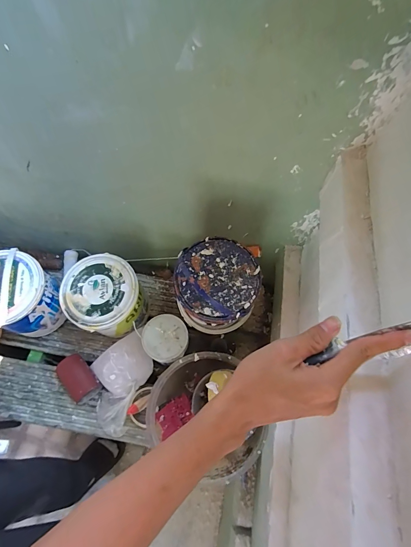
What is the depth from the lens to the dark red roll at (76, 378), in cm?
78.8
